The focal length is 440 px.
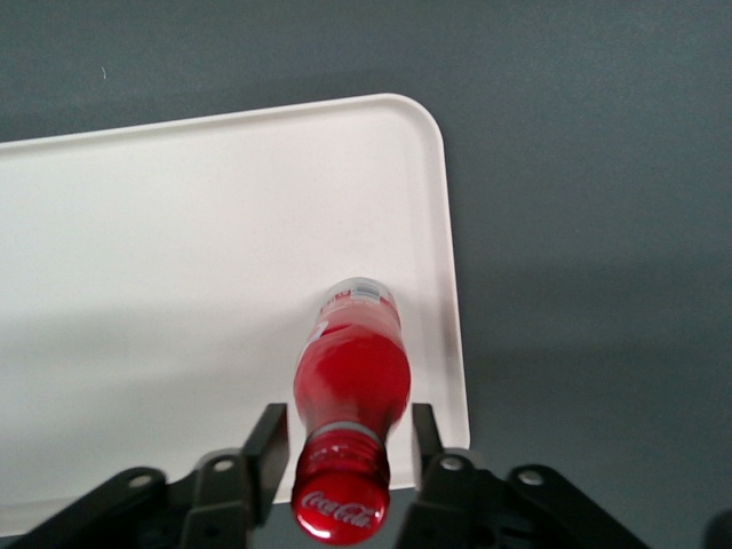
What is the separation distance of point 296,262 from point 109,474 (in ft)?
0.69

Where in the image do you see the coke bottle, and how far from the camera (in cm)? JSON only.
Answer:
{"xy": [352, 372], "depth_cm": 16.3}

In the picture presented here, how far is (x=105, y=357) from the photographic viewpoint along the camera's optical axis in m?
0.30

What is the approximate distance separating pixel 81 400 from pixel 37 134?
0.591ft

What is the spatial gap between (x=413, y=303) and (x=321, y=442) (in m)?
0.18

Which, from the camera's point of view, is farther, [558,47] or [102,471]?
[102,471]

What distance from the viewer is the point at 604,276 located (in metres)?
0.30

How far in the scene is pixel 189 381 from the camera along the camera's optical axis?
306mm

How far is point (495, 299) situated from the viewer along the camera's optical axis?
0.992 feet

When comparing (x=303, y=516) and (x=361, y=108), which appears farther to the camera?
(x=361, y=108)

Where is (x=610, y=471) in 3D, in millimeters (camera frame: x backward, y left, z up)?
(-329, -180, -149)

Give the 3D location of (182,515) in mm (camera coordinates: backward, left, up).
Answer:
(-92, 40, -51)

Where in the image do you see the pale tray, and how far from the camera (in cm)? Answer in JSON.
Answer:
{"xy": [172, 229], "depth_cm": 28.6}

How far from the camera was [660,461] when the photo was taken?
0.33 meters

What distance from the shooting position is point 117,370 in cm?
30.3

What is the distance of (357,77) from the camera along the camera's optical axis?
27.4 cm

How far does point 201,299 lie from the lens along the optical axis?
29.5 cm

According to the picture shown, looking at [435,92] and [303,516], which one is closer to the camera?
[303,516]

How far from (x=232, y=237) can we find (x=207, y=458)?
19.9 cm
